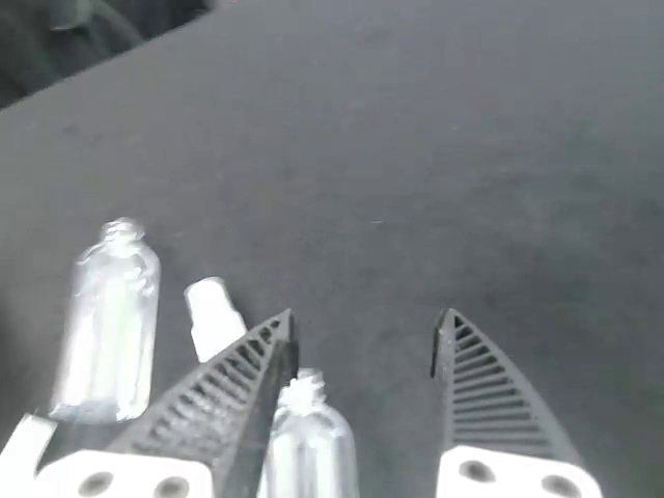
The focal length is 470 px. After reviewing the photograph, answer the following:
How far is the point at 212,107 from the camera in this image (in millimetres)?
312

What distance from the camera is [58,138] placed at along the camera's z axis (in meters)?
0.336

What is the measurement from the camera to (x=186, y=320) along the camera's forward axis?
0.255 metres

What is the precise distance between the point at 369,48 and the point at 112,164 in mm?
185

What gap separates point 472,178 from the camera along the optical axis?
0.804ft

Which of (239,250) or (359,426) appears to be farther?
(239,250)

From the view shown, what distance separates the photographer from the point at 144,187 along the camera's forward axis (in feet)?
0.984

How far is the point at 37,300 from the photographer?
0.285m

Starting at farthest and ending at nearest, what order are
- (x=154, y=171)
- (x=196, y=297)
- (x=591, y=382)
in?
(x=154, y=171)
(x=196, y=297)
(x=591, y=382)

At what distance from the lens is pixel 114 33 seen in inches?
26.11

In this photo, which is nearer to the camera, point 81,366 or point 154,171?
point 81,366

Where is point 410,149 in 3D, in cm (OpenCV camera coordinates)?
(4.7, -5.3, 26.2)

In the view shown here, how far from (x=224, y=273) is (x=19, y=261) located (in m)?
0.145

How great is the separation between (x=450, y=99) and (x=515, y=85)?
0.035 m

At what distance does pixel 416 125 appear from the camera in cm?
26.7

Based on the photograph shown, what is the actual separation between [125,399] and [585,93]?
28.1 cm

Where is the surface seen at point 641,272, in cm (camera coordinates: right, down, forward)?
(13.9, 1.2, 20.8)

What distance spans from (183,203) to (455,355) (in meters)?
0.218

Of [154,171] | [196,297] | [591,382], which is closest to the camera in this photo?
[591,382]

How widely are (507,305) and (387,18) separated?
0.199 metres

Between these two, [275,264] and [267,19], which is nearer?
[275,264]

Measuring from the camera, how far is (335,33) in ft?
1.016

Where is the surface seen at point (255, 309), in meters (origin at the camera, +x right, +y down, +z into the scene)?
(-0.037, 0.034, 0.248)
